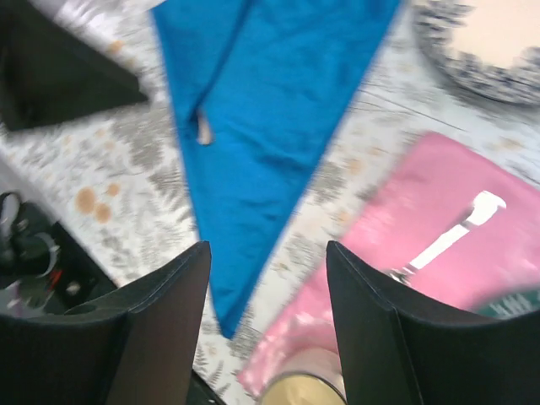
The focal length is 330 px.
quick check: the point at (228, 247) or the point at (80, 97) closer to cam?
the point at (80, 97)
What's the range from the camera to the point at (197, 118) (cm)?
about 44.1 cm
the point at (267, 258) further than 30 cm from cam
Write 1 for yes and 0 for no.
1
